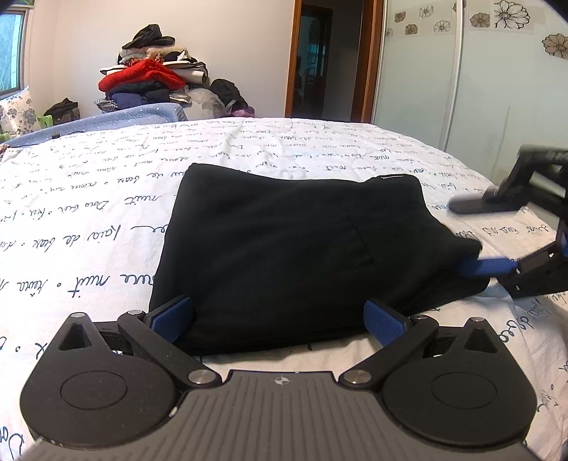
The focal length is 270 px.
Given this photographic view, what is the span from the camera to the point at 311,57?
10.765ft

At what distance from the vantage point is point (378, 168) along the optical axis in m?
0.406

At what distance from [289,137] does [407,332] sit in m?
0.515

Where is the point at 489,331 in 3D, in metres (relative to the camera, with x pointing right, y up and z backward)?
(0.077, -0.034, -0.071)

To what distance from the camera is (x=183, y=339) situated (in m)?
0.120

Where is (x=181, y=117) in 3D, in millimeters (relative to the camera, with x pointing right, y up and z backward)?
(-442, 545, -1037)

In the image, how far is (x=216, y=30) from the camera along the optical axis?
1.853m

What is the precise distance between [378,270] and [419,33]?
139.6 cm

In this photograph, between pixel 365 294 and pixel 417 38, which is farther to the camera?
pixel 417 38

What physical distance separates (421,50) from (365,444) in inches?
56.92

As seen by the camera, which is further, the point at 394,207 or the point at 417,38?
the point at 417,38

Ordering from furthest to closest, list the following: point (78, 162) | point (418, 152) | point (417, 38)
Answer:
point (417, 38) > point (418, 152) > point (78, 162)

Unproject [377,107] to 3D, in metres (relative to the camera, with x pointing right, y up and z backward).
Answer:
(0.615, 0.831, -1.445)

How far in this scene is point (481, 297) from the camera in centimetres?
16.6

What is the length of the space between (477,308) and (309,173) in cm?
27.3

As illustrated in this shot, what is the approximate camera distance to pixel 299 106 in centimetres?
352.0

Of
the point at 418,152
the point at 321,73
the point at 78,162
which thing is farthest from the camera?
the point at 321,73

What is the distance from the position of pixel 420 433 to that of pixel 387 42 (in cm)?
178.5

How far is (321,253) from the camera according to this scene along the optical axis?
177mm

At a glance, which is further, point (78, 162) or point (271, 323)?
point (78, 162)

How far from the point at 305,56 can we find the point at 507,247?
159.82 inches

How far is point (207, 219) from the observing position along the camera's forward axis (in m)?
0.199

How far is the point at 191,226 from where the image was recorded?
0.189m
